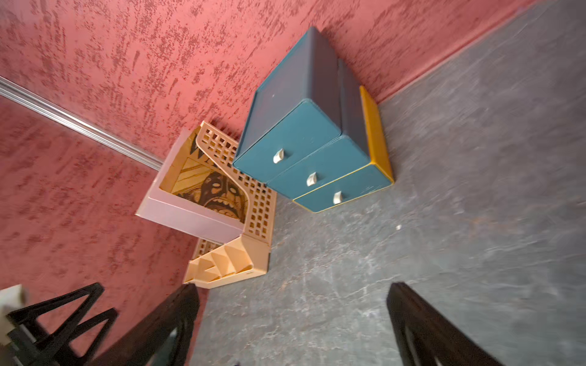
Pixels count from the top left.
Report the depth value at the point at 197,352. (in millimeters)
594 millimeters
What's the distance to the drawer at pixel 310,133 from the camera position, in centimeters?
28.6 centimeters
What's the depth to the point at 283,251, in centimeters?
50.7 centimeters
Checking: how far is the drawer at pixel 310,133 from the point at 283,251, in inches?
12.6 inches
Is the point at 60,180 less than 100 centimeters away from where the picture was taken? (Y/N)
Y
